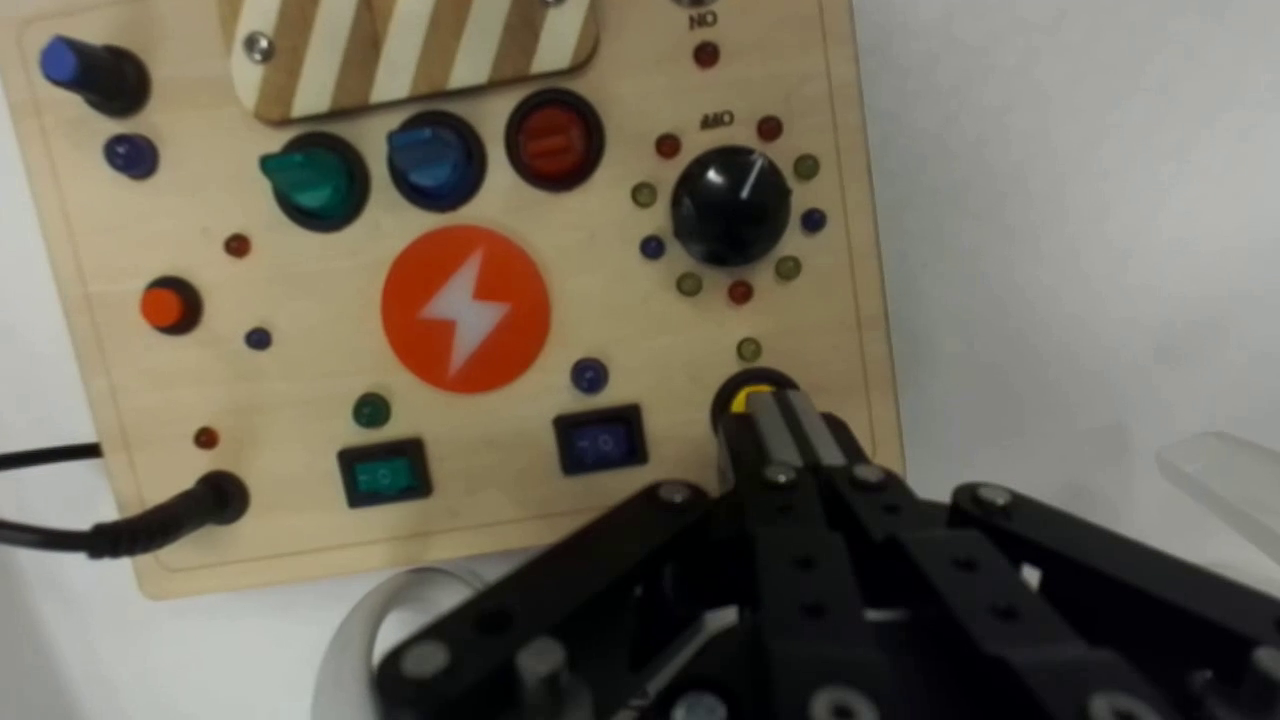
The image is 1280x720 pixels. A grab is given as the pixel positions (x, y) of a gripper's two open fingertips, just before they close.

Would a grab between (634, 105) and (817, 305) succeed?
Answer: No

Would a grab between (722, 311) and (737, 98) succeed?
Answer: Yes

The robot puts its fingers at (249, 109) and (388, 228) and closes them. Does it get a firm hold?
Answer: Yes

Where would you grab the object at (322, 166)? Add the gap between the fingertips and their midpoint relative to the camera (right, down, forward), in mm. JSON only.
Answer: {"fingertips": [[263, 295], [362, 54]], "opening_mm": 59, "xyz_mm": [-75, -42, 167]}

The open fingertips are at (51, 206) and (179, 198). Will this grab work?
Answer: No

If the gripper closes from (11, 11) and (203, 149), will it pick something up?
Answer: Yes

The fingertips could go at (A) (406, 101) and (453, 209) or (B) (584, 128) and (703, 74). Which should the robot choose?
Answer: A

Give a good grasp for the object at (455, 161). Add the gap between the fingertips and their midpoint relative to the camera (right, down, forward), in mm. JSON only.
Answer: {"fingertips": [[407, 82], [461, 224]], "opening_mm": 33, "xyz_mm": [-46, -47, 165]}

